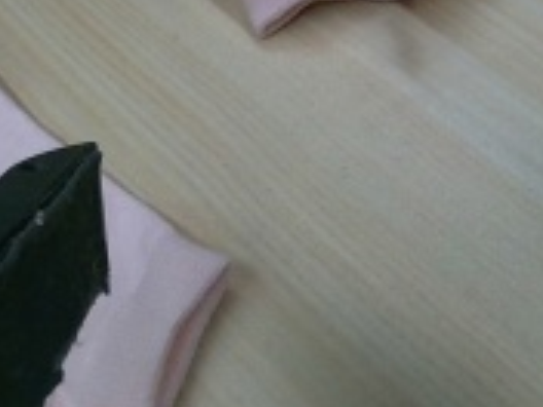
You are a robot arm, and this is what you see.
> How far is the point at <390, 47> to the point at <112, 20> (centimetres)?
8.0 cm
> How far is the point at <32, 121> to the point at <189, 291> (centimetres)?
7.0 cm
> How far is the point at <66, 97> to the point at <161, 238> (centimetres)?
5.6 cm
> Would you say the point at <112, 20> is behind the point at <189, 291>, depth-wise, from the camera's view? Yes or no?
yes
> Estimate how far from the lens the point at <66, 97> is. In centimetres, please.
18.4 cm
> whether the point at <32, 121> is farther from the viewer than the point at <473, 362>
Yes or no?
yes
